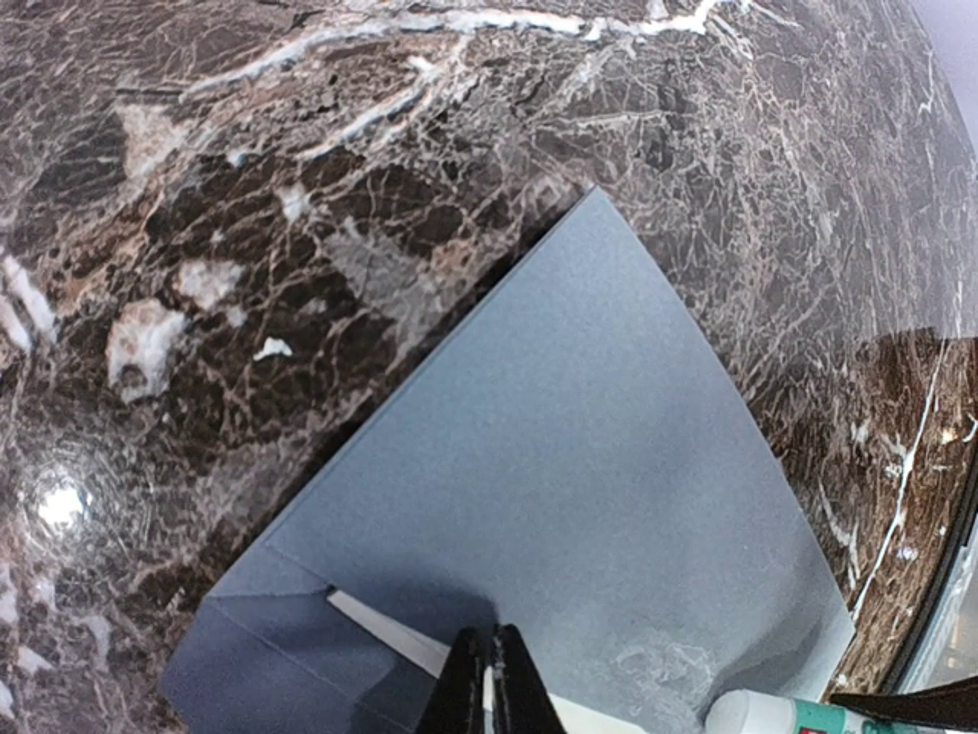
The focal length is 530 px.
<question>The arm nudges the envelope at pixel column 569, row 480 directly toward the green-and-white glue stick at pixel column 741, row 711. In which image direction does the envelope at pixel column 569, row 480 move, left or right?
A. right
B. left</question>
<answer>A</answer>
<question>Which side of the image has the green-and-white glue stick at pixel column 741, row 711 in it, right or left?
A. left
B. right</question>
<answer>B</answer>
